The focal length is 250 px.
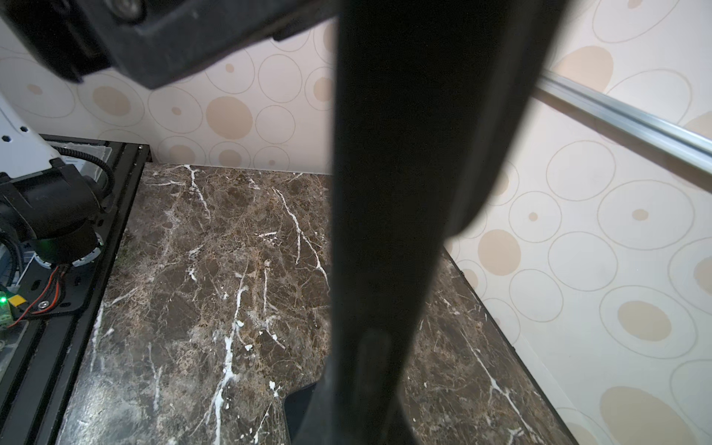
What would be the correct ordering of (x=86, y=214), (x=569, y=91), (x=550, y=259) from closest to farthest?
(x=86, y=214), (x=569, y=91), (x=550, y=259)

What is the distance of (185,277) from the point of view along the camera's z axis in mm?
418

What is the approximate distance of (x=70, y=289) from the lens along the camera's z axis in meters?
0.345

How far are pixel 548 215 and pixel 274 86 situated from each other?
0.677 m

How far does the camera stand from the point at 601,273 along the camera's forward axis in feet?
1.449

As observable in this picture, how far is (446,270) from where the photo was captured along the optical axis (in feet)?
2.127

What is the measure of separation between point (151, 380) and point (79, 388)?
6.9cm

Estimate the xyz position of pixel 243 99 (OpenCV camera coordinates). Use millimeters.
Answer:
(-276, -278, 611)

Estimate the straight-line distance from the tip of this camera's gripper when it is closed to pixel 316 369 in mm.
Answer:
342

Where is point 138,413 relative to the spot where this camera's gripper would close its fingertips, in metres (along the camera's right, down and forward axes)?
(-0.256, 0.162, 0.199)

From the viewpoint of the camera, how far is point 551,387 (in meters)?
0.506

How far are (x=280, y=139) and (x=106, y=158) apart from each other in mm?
375

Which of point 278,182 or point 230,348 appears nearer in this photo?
point 230,348

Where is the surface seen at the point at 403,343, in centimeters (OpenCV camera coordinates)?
(1.1, 2.7, 5.7)

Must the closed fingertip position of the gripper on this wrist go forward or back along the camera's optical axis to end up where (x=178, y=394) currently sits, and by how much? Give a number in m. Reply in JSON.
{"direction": "forward", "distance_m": 0.222}

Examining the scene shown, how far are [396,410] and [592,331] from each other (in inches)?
23.30

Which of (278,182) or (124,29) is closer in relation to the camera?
(124,29)

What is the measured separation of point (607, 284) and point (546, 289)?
9.9 cm

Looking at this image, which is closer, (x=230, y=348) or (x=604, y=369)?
(x=230, y=348)

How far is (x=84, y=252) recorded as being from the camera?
1.179ft

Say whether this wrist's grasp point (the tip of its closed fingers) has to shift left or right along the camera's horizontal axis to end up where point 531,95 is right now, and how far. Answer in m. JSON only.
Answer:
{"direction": "right", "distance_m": 0.038}

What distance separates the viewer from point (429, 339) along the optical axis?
1.604 feet

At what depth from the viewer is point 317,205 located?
0.656 m

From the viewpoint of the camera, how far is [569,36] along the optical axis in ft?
1.560

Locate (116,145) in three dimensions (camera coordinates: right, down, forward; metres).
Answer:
(-0.547, -0.160, 0.570)

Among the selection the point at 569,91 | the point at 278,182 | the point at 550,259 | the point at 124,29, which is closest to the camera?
the point at 124,29

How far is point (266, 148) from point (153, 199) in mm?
300
